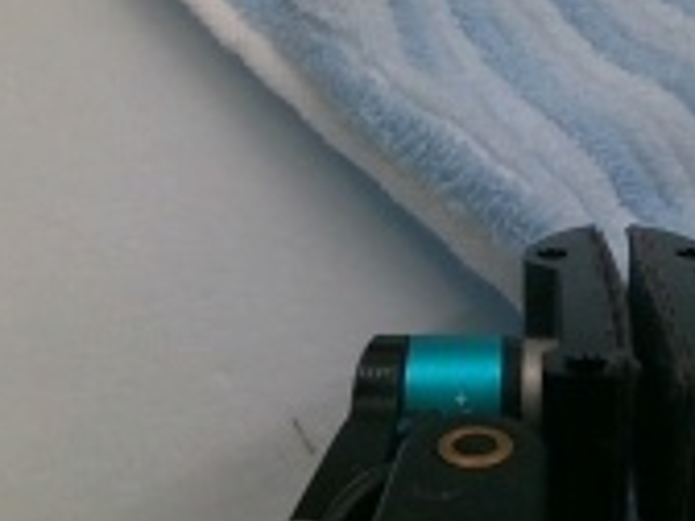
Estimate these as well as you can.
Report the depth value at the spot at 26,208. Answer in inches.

That's 5 inches.

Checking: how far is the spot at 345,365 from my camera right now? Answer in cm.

Maybe 12 centimeters.

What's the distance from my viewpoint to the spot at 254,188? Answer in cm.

It's 14 centimeters away.

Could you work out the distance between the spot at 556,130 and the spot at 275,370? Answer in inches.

It's about 2 inches.

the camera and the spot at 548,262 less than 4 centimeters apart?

no

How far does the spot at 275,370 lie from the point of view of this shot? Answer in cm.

Approximately 12 centimeters.

